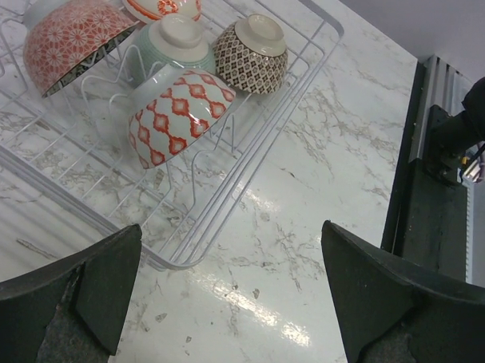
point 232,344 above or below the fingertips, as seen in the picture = below
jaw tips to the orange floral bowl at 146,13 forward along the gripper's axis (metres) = 0.365
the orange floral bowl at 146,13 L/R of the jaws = left
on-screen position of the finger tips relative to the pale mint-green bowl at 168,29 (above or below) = below
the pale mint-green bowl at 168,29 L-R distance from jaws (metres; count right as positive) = -0.071
